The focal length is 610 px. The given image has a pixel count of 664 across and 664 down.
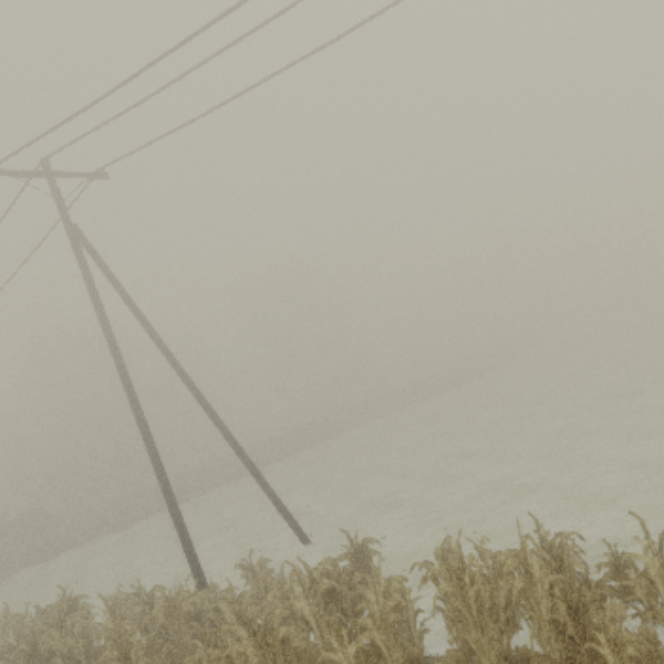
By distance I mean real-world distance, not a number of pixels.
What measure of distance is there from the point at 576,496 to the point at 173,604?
10.3m

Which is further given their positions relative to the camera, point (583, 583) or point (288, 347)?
point (288, 347)

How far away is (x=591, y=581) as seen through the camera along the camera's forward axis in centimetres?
797

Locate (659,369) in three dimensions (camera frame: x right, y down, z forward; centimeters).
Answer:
(1638, 198, 2869)

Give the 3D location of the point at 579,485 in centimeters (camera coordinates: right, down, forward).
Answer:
(702, 438, 1605)

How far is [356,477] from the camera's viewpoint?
29.1m

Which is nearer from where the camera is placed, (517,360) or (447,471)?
(447,471)

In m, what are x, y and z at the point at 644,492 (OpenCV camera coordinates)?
(7.65, 3.96, 13.72)

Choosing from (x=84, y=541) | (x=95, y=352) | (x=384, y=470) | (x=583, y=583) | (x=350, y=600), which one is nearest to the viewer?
(x=583, y=583)

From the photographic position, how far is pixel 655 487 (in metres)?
13.8

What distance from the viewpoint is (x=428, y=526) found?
1735 centimetres

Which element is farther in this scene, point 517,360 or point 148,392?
point 148,392

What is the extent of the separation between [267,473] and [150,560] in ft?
46.2

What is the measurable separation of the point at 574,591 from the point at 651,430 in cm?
1277

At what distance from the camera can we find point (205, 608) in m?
13.5

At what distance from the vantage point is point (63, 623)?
1237 cm

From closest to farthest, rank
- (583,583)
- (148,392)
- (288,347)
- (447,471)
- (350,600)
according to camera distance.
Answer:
(583,583)
(350,600)
(447,471)
(148,392)
(288,347)

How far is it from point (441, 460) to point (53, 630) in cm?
1721
